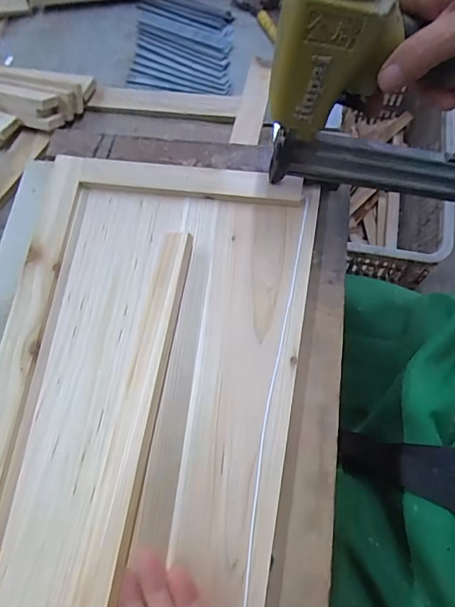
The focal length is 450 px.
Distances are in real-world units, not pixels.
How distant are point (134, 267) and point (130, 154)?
0.386 feet

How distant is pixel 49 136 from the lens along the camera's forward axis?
438 millimetres

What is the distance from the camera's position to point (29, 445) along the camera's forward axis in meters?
0.323

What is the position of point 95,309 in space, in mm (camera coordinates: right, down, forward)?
(-108, 5, 365)

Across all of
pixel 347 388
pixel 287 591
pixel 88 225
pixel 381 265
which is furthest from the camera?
pixel 381 265

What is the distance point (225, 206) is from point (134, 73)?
8.51 inches

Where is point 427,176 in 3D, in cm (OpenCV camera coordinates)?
(17.0, -10.8, 38.1)

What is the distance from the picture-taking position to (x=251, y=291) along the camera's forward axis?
372 mm

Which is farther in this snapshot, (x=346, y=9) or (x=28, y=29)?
(x=28, y=29)

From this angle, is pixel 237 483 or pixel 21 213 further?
pixel 21 213

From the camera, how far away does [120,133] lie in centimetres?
43.2

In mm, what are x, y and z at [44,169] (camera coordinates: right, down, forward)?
(-173, -126, 422)

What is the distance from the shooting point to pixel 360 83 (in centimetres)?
30.5

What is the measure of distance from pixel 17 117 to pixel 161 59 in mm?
169

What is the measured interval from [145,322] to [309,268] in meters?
0.147

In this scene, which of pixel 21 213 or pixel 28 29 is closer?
pixel 21 213

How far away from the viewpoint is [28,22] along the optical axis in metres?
0.531

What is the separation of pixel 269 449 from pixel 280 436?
0.47 inches

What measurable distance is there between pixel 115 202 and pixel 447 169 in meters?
0.290

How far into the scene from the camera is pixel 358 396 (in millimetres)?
462

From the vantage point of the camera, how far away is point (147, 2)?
20.77 inches

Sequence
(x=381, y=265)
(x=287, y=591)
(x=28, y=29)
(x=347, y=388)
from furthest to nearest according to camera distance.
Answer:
(x=381, y=265)
(x=28, y=29)
(x=347, y=388)
(x=287, y=591)

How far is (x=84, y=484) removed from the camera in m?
0.311
